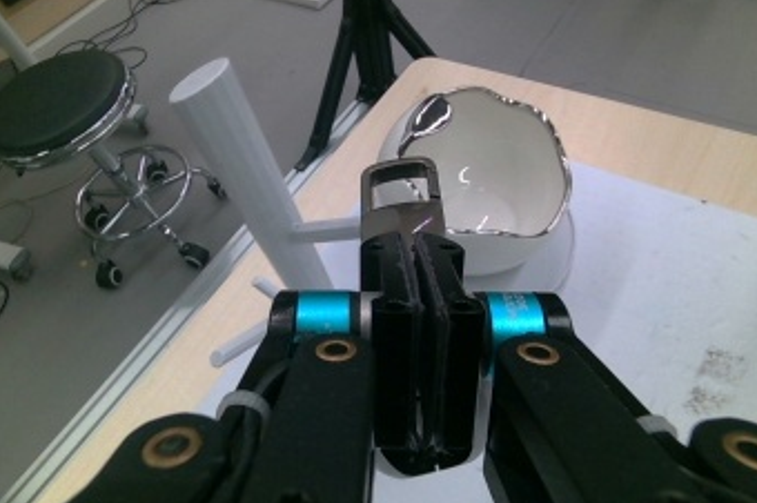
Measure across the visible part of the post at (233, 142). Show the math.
Physical size ≈ 6.8 cm
Edge pixels: (182, 79), (313, 242)
Apparent size = √((313 - 182)² + (242 - 79)²) = 209 px
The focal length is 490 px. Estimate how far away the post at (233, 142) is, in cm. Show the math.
Depth = focal length × physical size / apparent size = 490 × 6.8 / 209 = 15.9 cm
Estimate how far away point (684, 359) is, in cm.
31.8
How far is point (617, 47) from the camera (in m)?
1.45
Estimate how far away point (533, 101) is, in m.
0.50
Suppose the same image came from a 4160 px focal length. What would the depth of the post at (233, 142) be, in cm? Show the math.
Depth = focal length × physical size / apparent size = 4160 × 6.8 / 209 = 135.3 cm
